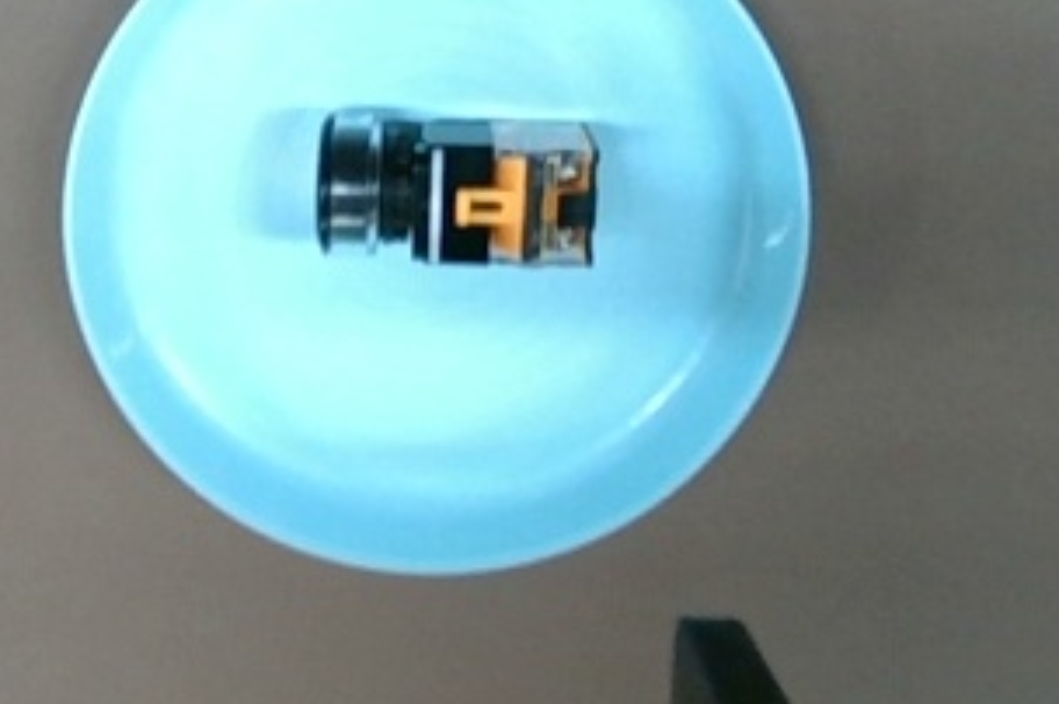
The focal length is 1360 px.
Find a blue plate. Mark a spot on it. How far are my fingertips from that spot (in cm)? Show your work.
Where the fingertips would meet: at (274, 689), depth ≈ 16.4 cm
Blue plate: at (391, 409), depth ≈ 36.5 cm
Forward = object depth - fingertip depth = 36.5 - 16.4 = 20.1 cm
Right of the fingertips ≈ 1.9 cm
Down from the fingertips ≈ 0.0 cm
Distance = √(forward² + right² + down²) = √(20.1² + 1.9² + 0.0²) = 20.2 cm
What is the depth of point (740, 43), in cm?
32.5
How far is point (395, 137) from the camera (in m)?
0.33
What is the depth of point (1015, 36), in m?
0.34
